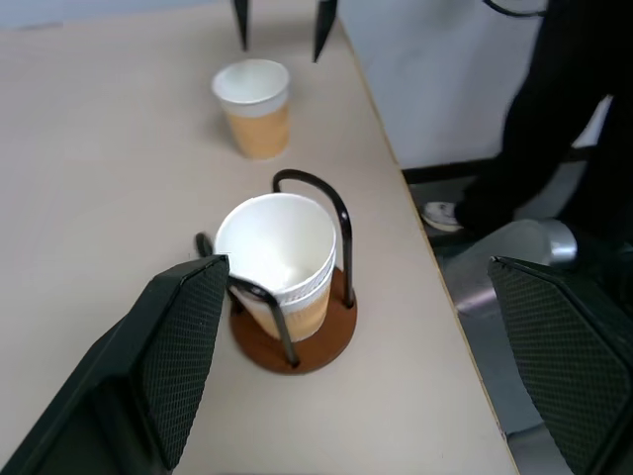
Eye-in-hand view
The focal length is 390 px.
[request] The held cup seen at (278, 257) — depth? (Unit: inches) Just the number.
[reply] 10.7
[request] What's the distance to the loose cup seen at (254, 105) from the camera position? (Unit: inches) Just the number.
[reply] 13.6
[request] In three-dimensional space, how far apart are the loose cup seen at (254, 105) and the held cup seen at (278, 257)? (Unit: inches) Just the number.
[reply] 6.1
